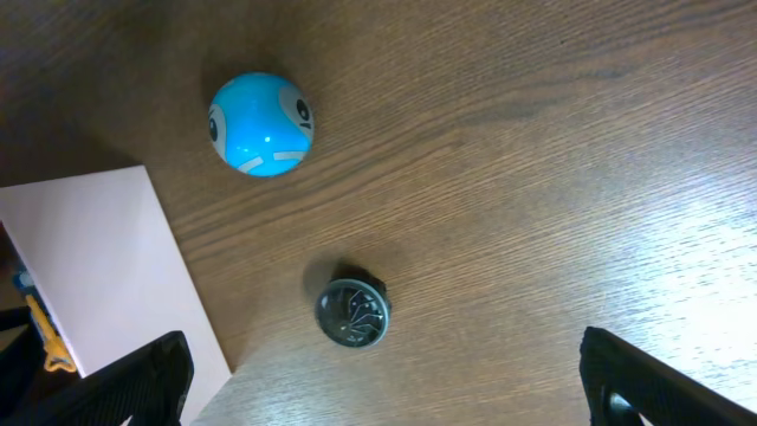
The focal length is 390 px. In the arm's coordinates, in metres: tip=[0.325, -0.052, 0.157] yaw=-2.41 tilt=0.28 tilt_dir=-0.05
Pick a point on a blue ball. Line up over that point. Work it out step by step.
Blue ball: at (261, 113)
Spot straight below the gripper: (427, 206)
Gap right in the image ≈ -0.085 m
Gap up in the image ≈ 0.059 m
Image right, in the arm's axes = (cos(yaw), sin(yaw)) = (cos(-2.41), sin(-2.41)) = (-0.744, -0.668)
Image up, in the arm's axes = (-sin(yaw), cos(yaw)) = (0.668, -0.744)
Move = gap right × image right + gap up × image up = -0.085 × (-0.744, -0.668) + 0.059 × (0.668, -0.744) = (0.103, 0.013) m
Target = tip + move = (0.325, -0.052) + (0.103, 0.013) = (0.428, -0.039) m
Length of the move = √(0.103² + 0.013²) = 0.104 m
Lined up before the move (within 0.02 m)? 0.104 ≥ 0.02, so no
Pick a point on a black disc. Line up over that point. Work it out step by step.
Black disc: at (353, 308)
Spot straight below the gripper: (427, 206)
Gap right in the image ≈ -0.046 m
Gap up in the image ≈ -0.068 m
Image right, in the arm's axes = (cos(yaw), sin(yaw)) = (cos(-2.41), sin(-2.41)) = (-0.744, -0.668)
Image up, in the arm's axes = (-sin(yaw), cos(yaw)) = (0.668, -0.744)
Move = gap right × image right + gap up × image up = -0.046 × (-0.744, -0.668) + (-0.068) × (0.668, -0.744) = (-0.011, 0.081) m
Target = tip + move = (0.325, -0.052) + (-0.011, 0.081) = (0.314, 0.029) m
Length of the move = √((-0.011)² + 0.081²) = 0.082 m
Lined up before the move (within 0.02 m)? 0.082 ≥ 0.02, so no
